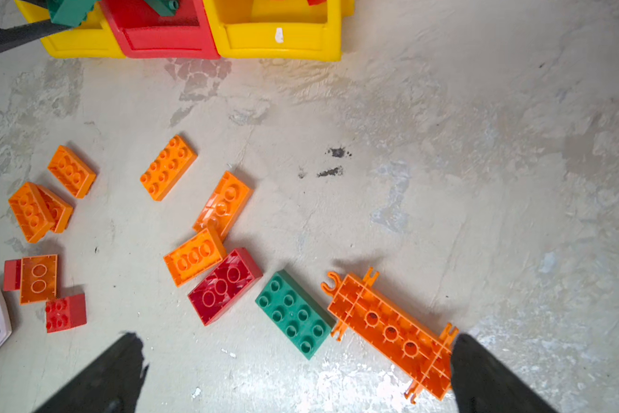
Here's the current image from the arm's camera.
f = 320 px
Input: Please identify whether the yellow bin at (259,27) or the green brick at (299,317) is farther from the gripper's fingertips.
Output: The yellow bin
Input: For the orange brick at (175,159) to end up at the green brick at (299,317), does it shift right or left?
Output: Right
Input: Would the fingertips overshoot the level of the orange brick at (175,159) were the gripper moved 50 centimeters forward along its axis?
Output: Yes
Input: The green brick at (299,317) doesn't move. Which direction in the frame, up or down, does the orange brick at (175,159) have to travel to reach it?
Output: Down
